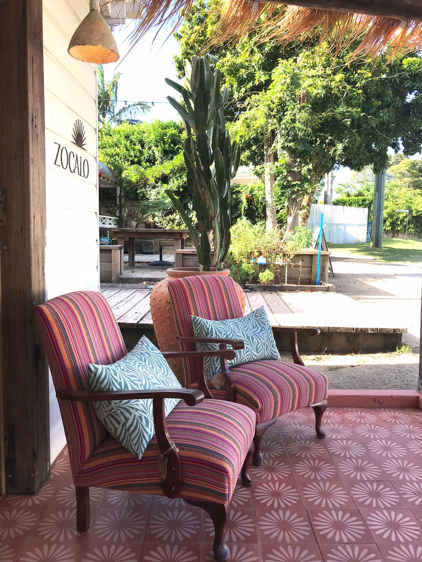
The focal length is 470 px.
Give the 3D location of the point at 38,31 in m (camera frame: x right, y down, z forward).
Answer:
(-0.76, -1.10, 2.06)

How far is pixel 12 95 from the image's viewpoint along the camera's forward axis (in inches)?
77.5

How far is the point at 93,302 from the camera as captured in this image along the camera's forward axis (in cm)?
214

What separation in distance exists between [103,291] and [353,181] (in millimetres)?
45011

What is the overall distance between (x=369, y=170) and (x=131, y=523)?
48.2m

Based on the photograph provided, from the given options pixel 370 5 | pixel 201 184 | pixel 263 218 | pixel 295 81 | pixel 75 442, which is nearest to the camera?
pixel 75 442

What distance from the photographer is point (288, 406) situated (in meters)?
2.40

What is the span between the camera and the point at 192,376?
2676mm

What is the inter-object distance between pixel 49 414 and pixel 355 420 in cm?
185

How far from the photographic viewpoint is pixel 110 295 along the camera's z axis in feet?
19.5

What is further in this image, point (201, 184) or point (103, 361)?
point (201, 184)

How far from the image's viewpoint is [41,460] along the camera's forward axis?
7.08ft

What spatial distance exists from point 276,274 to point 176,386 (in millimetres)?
5348

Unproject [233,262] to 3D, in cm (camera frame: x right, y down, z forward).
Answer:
(36, -29, 735)

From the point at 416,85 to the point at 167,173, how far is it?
6.76m

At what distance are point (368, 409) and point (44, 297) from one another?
87.5 inches

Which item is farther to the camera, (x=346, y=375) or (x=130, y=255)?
(x=130, y=255)

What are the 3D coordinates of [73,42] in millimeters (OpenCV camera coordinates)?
(-685, -1187, 2322)

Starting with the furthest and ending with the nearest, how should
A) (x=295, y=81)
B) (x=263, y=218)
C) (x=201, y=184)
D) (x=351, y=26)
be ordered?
(x=263, y=218)
(x=295, y=81)
(x=201, y=184)
(x=351, y=26)

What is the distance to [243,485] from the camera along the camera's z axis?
221 cm

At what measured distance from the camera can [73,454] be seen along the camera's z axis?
1.82 metres

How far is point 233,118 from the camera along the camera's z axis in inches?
426

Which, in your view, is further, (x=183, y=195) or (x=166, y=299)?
(x=183, y=195)
